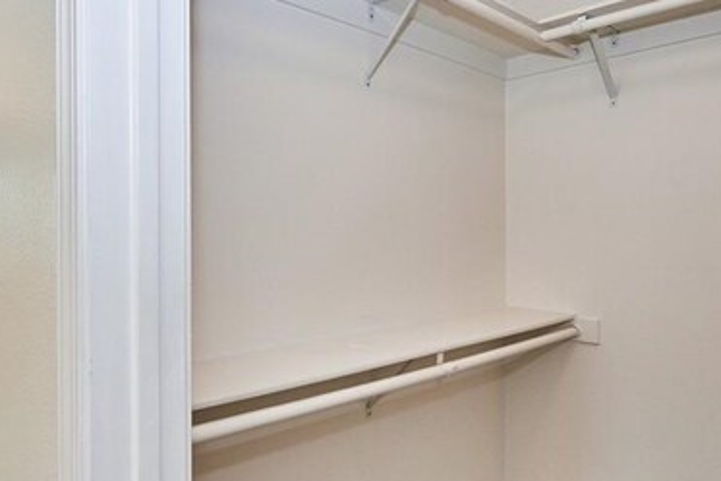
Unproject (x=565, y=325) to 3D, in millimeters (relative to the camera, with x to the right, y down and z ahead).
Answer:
(735, 313, 2075)

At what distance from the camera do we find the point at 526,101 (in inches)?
86.1

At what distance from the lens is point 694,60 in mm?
1826

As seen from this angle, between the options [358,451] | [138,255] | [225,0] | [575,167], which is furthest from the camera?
[575,167]

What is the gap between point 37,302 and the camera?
778 mm

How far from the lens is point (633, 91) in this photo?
6.38ft

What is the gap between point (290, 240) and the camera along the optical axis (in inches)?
58.5

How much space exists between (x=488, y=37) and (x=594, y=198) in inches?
26.4

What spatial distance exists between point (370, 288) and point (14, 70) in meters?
1.09

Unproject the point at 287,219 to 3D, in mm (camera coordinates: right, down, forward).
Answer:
(-200, -54, 1476)

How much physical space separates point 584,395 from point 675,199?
74cm

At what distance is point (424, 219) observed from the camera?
6.15ft

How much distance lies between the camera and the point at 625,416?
1960 mm

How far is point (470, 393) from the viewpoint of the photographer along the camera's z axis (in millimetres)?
2069

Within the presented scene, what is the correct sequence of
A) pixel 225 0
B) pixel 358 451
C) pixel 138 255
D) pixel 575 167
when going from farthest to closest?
pixel 575 167, pixel 358 451, pixel 225 0, pixel 138 255

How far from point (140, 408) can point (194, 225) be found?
69 centimetres

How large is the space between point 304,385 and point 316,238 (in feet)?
1.58

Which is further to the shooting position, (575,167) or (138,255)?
(575,167)

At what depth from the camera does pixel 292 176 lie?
149 cm

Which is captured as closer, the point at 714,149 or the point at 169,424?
the point at 169,424

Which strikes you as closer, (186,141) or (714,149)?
(186,141)

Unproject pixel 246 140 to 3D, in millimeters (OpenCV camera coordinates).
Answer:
(-289, -248, 1387)

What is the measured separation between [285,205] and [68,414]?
887 mm
